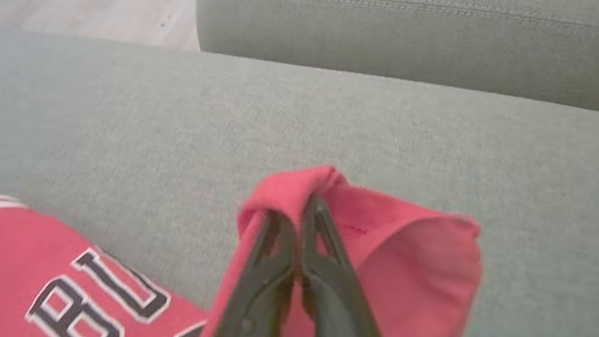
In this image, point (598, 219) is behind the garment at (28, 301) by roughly 36 mm.
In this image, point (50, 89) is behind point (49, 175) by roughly 65 mm.
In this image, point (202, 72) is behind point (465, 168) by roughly 88 mm.
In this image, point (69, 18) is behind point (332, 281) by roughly 1017 mm.
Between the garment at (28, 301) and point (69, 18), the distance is 1171 mm.
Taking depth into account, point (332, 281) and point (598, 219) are 212 mm apart.
